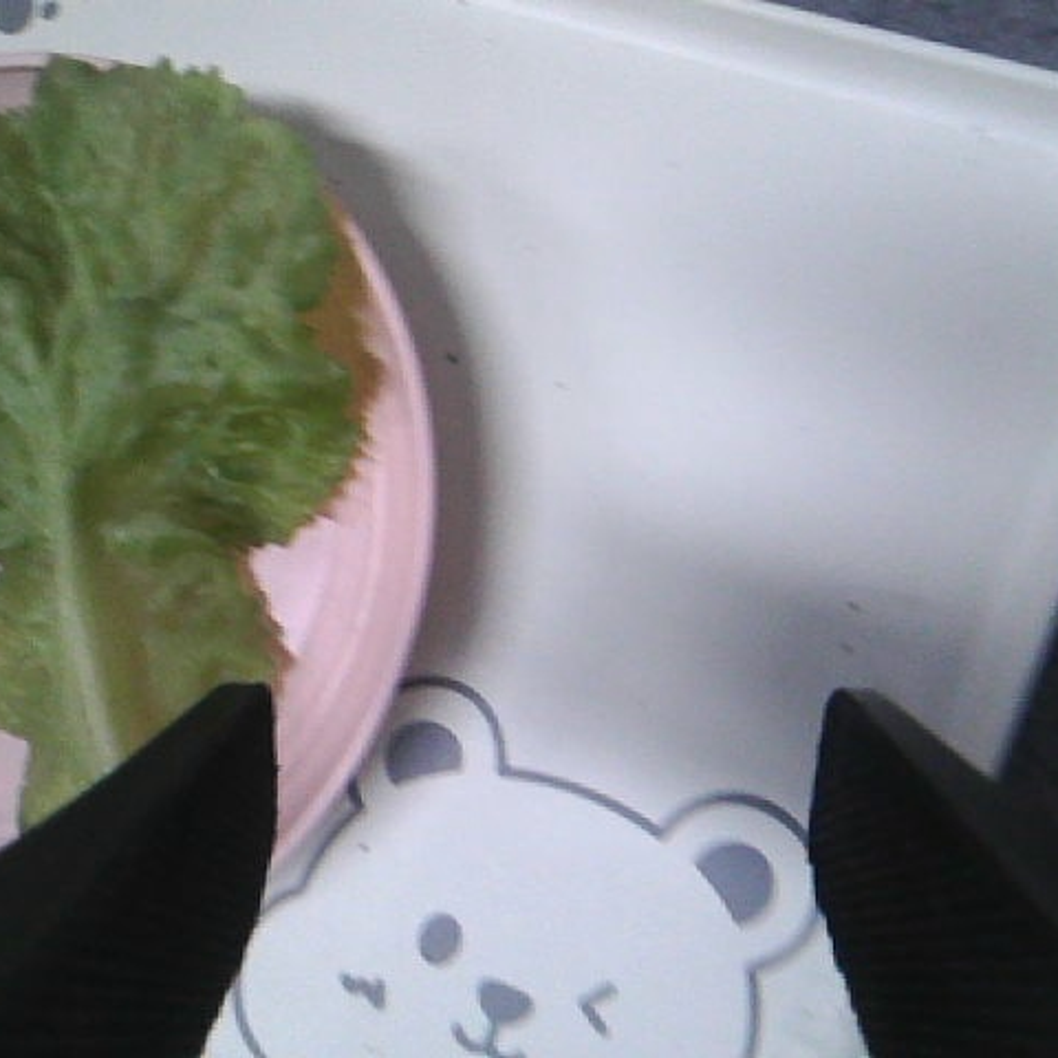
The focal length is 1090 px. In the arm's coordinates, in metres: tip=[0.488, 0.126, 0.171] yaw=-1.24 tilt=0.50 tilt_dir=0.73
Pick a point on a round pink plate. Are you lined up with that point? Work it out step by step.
Round pink plate: pixel (366, 554)
Going straight down, the gripper lands at: (650, 688)
Gap right in the image ≈ -0.062 m
Gap up in the image ≈ 0.028 m
Image right, in the arm's axes = (cos(yaw), sin(yaw)) = (cos(-1.24), sin(-1.24)) = (0.325, -0.946)
Image up, in the arm's axes = (-sin(yaw), cos(yaw)) = (0.946, 0.325)
Move = gap right × image right + gap up × image up = -0.062 × (0.325, -0.946) + 0.028 × (0.946, 0.325) = (0.006, 0.068) m
Target = tip + move = (0.488, 0.126) + (0.006, 0.068) = (0.494, 0.194) m
Distance to move = √(0.006² + 0.068²) = 0.068 m
Lined up (within 0.02 m)? 0.068 ≥ 0.02, so no
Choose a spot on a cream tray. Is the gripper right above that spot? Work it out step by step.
Cream tray: pixel (796, 331)
Going straight down, the gripper lands at: (650, 688)
Gap right in the image ≈ 0.029 m
Gap up in the image ≈ 0.073 m
Image right, in the arm's axes = (cos(yaw), sin(yaw)) = (cos(-1.24), sin(-1.24)) = (0.325, -0.946)
Image up, in the arm's axes = (-sin(yaw), cos(yaw)) = (0.946, 0.325)
Move = gap right × image right + gap up × image up = 0.029 × (0.325, -0.946) + 0.073 × (0.946, 0.325) = (0.078, -0.004) m
Target = tip + move = (0.488, 0.126) + (0.078, -0.004) = (0.566, 0.122) m
Distance to move = √(0.078² + (-0.004)²) = 0.078 m
Lined up (within 0.02 m)? 0.078 ≥ 0.02, so no
